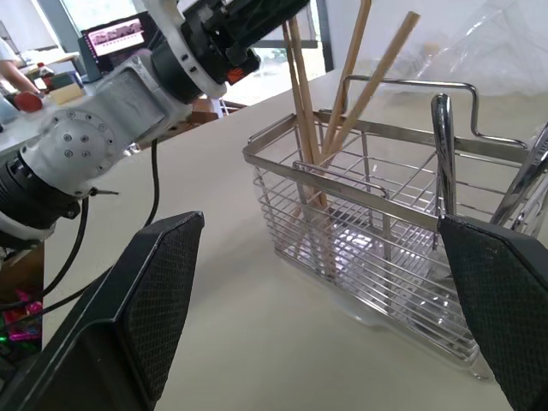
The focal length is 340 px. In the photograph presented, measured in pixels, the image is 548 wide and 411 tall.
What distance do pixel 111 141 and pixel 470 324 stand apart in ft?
0.79

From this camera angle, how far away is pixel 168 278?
7.4cm

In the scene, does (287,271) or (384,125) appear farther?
(287,271)

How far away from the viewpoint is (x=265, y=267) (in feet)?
1.18

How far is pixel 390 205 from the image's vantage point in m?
0.19

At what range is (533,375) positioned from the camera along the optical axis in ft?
0.21

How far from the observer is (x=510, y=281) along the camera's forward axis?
0.07m

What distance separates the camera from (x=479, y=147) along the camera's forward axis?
0.728ft

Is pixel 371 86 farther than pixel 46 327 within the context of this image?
No

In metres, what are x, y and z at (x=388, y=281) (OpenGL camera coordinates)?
(0.091, -0.058, -0.256)

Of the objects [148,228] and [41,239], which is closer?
[148,228]

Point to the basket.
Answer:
(367, 223)

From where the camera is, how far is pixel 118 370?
0.196ft

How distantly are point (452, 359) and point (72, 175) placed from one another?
1.008 ft

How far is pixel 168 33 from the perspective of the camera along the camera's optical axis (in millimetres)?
220

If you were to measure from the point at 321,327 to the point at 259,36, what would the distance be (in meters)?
0.23

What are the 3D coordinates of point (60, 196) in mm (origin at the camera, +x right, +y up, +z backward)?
(-156, 6, -251)

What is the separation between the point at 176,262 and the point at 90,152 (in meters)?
0.20
